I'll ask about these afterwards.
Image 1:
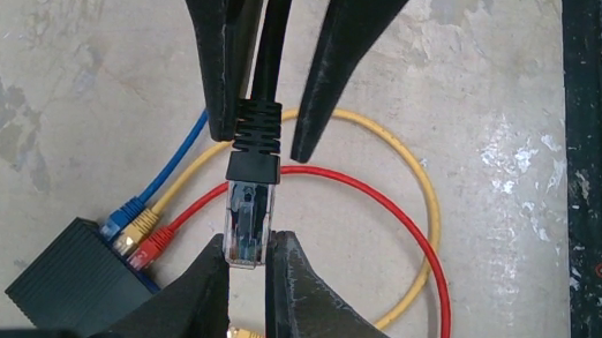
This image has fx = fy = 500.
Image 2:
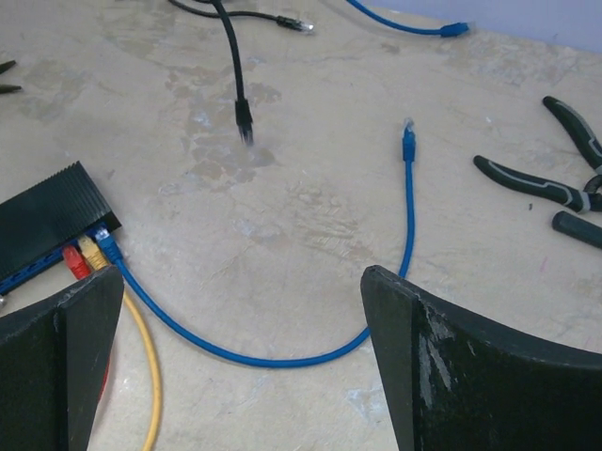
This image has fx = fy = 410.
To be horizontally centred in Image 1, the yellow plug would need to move right.
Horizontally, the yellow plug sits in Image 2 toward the left.
